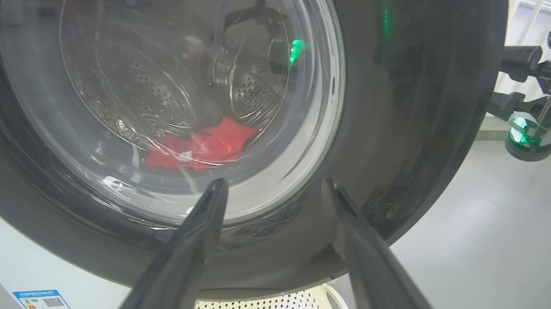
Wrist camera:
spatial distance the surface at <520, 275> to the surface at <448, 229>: 19.5 cm.
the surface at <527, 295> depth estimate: 56.3 cm.
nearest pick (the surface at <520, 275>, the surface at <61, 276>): The surface at <61, 276>.
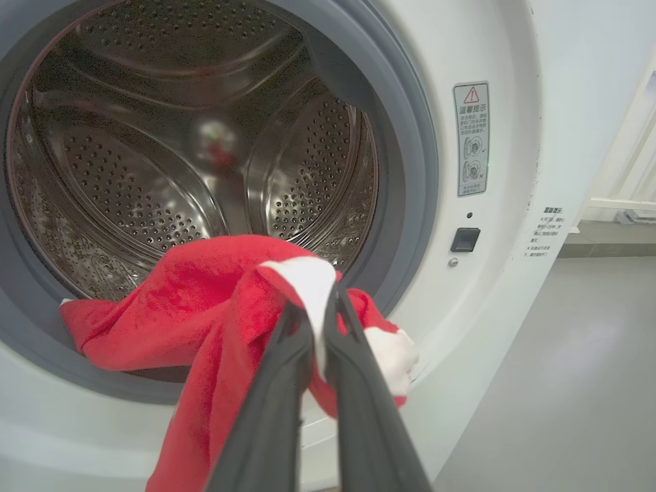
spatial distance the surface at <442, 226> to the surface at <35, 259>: 31.9 cm.
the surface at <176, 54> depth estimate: 40.2 cm.
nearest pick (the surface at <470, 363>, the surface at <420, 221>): The surface at <420, 221>.
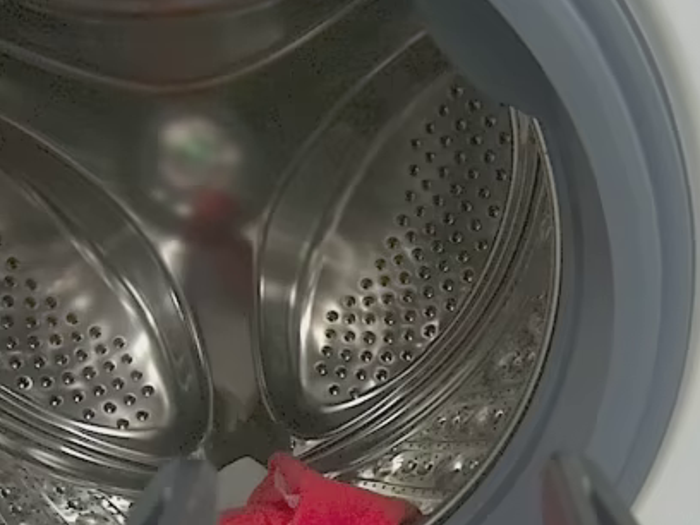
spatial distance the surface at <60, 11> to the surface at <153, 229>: 15.3 cm.
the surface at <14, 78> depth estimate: 51.6 cm.
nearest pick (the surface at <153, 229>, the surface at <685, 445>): The surface at <685, 445>.
